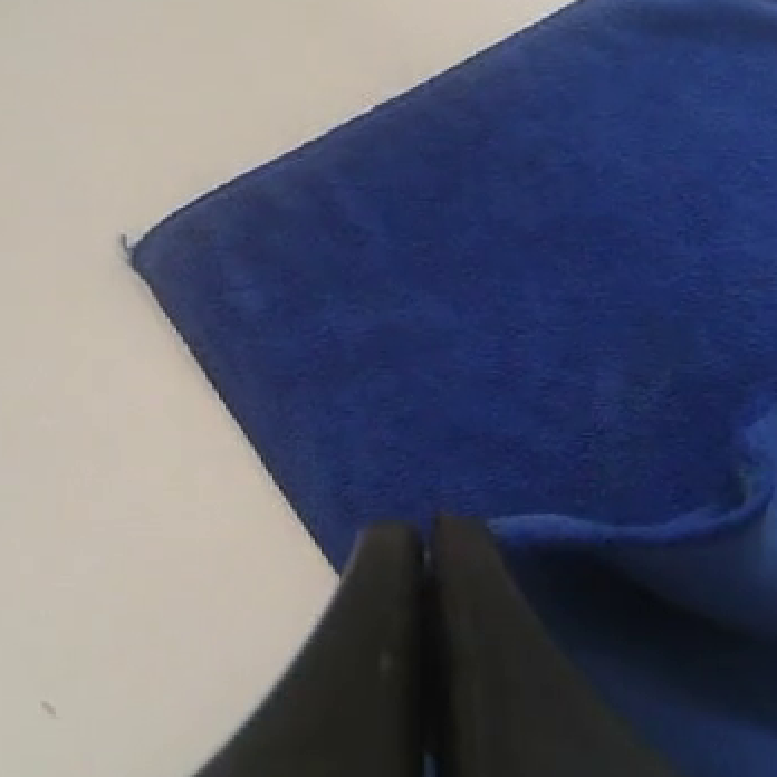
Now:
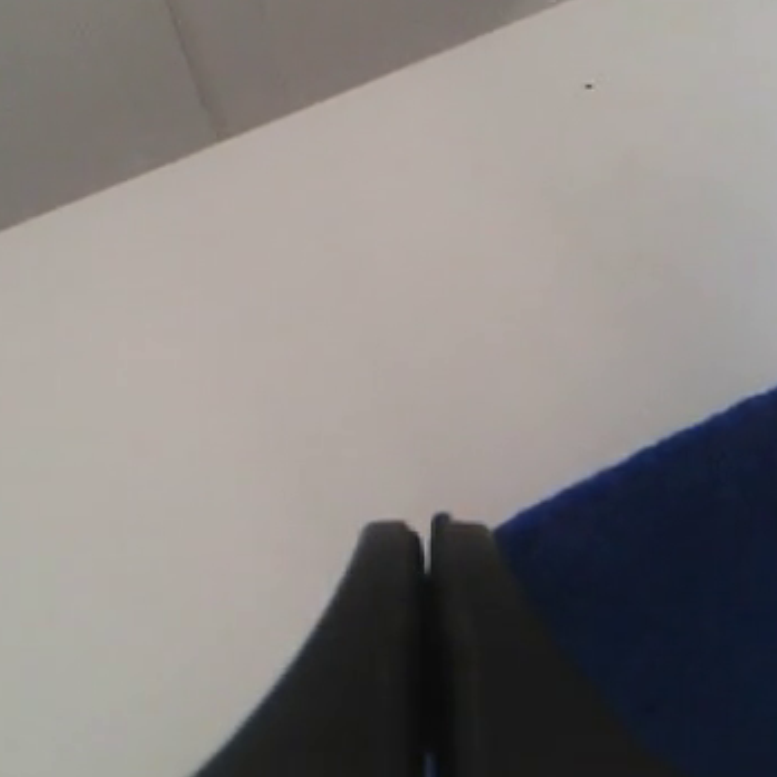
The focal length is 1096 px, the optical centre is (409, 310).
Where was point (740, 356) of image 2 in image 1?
[319, 25]
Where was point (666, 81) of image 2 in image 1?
out of view
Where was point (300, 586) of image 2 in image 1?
[50, 165]
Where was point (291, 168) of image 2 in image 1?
out of view
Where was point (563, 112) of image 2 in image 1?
out of view
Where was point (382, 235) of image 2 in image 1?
out of view
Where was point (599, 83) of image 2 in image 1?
out of view
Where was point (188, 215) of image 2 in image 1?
out of view
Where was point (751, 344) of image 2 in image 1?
[326, 18]
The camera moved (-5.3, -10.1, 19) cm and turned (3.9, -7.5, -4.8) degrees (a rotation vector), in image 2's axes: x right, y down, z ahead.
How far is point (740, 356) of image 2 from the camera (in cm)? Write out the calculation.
In image 1: (319, 25)
Lens distortion: small
With the camera's turn undone = (319, 25) rotated by (-3.9, 7.5, 4.8) degrees = (484, 103)
Parallax in x = 484 - 740 = -256 px
Pixels from centre = 484 - 409 = 75 px
Depth = (focal length * move right - pixels from centre * move ahead) / parallax = (1096 * (-5.3) - 75 * 19) / (-256) = (-5808.8 - 1425) / (-256) = -7233.8 / (-256) = 28.3 cm
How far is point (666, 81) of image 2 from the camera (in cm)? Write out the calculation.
In image 1: out of view, so can't triangulate
Estimated depth: about 35.0 cm
